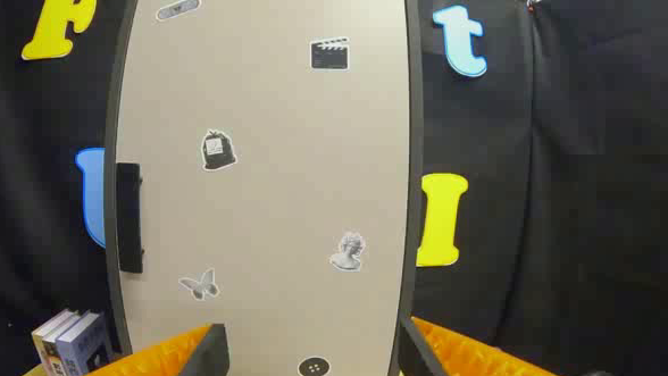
> Range to the spot at pixel (607, 231), in cm?
77.0 cm
> So how far away from us is the spot at pixel (561, 357) in this picture, in cm?
80.8 cm
> Looking at this photo, what's the depth of the spot at pixel (570, 307), in cm?
83.5 cm
> Is it the spot at pixel (606, 265) or the spot at pixel (564, 166) that's farther from the camera?
the spot at pixel (564, 166)
> What's the depth of the spot at pixel (448, 299) in this frame, in cm?
98.0 cm
